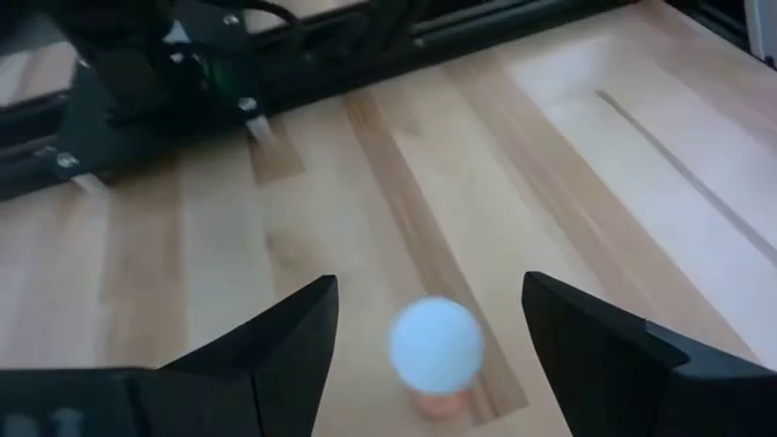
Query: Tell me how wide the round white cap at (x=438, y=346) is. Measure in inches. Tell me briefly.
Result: The true width of the round white cap at (x=438, y=346) is 1 in.
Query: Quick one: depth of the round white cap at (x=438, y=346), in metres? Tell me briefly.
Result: From the lens, the round white cap at (x=438, y=346) is about 0.11 m away.
